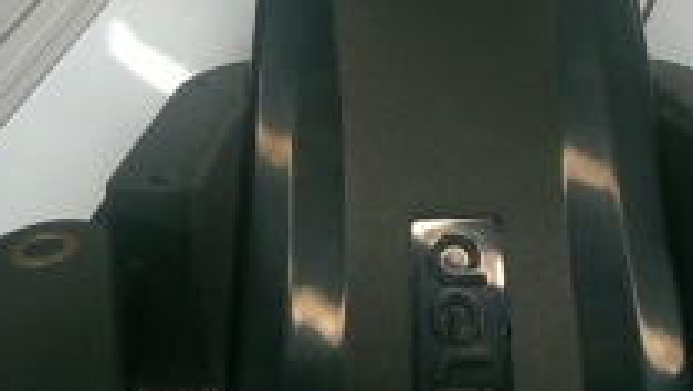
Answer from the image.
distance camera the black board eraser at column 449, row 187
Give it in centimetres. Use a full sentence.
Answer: In this image, the depth of the black board eraser at column 449, row 187 is roughly 7.6 centimetres.
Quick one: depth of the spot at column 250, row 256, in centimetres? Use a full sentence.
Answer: The distance between the lens and the spot at column 250, row 256 is 7.8 centimetres.
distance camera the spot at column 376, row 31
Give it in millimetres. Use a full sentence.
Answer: The camera sees the spot at column 376, row 31 at a depth of 80 millimetres.
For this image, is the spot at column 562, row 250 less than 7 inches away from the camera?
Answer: Yes.
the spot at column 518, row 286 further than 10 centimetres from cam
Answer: No.
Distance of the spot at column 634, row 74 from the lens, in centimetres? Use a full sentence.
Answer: The spot at column 634, row 74 has a depth from the camera of 7.8 centimetres.
